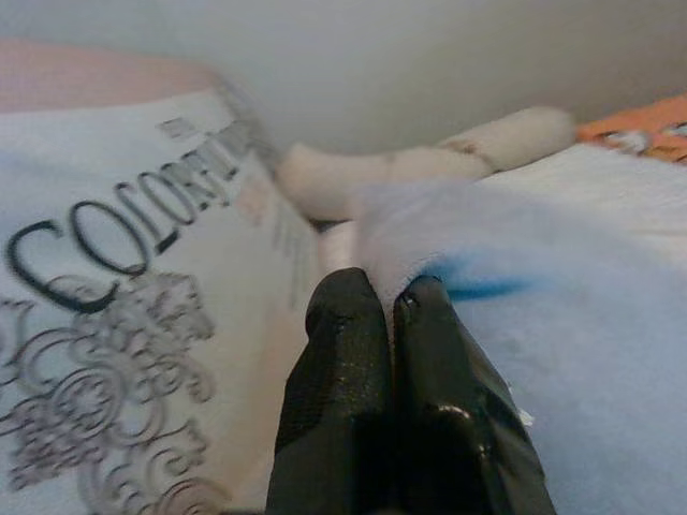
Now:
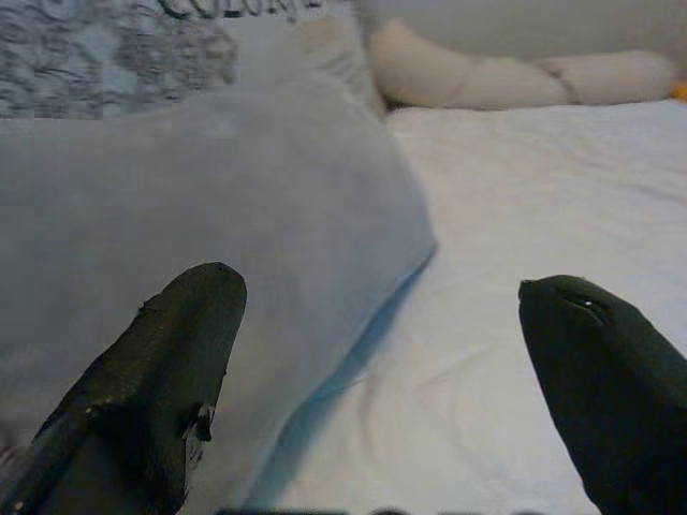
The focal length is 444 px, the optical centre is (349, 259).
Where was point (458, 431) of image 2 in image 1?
out of view
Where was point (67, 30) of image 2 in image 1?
out of view
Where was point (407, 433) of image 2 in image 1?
out of view
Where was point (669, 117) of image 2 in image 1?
[595, 164]
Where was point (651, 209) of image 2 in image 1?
out of view
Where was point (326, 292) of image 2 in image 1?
out of view
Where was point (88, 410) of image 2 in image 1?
on the gripper
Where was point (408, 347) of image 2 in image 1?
out of view
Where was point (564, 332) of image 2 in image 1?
on the gripper
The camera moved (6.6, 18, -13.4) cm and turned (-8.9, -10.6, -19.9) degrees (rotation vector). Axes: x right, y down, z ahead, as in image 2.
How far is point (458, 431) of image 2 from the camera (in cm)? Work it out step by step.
In image 1: out of view, so can't triangulate
Estimated depth ≈ 31.6 cm
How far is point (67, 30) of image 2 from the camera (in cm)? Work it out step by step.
In image 1: out of view, so can't triangulate
Estimated depth ≈ 29.8 cm
